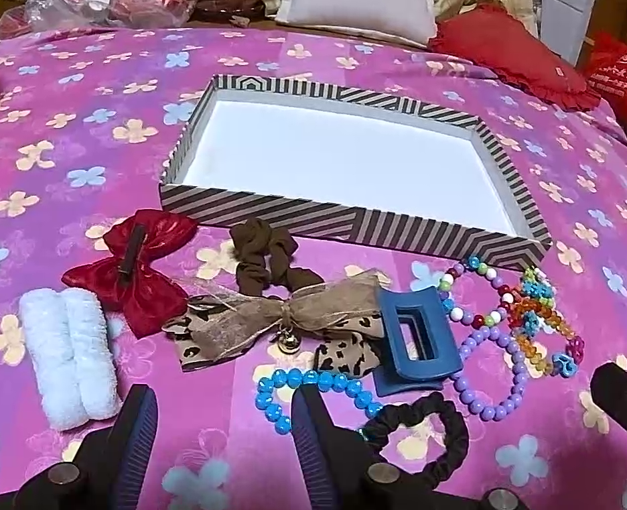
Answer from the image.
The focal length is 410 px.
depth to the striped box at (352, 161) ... 15.9 inches.
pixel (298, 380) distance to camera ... 9.0 inches.
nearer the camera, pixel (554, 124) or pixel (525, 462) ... Pixel (525, 462).
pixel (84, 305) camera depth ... 8.1 inches.
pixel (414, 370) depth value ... 8.9 inches.
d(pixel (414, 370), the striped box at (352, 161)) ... 9.4 inches.
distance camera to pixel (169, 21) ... 28.5 inches.
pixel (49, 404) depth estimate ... 6.5 inches.
